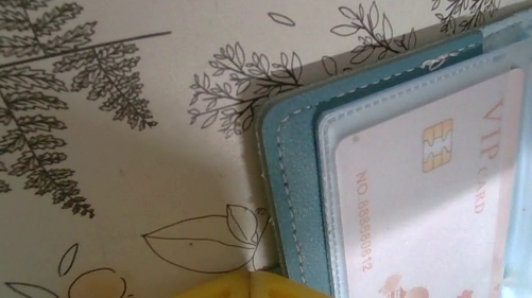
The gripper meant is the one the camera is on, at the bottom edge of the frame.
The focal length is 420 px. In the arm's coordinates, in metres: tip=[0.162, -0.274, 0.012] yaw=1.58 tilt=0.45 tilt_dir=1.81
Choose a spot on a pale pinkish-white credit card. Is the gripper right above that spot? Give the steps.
Pale pinkish-white credit card: pixel (425, 176)
Where the gripper would land: (246, 287)
Error right in the image: about 0.042 m
Error up in the image: about 0.023 m
Image right, in the arm's axes = (cos(yaw), sin(yaw)) = (cos(1.58), sin(1.58)) = (-0.009, 1.000)
Image up, in the arm's axes = (-sin(yaw), cos(yaw)) = (-1.000, -0.009)
Move = error right * image right + error up * image up = 0.042 * (-0.009, 1.000) + 0.023 * (-1.000, -0.009) = (-0.023, 0.042) m
Target = tip + move = (0.162, -0.274) + (-0.023, 0.042) = (0.139, -0.232) m
Length of the move = sqrt((-0.023)^2 + 0.042^2) = 0.048 m
Lined up (within 0.02 m)? 0.048 >= 0.02, so no
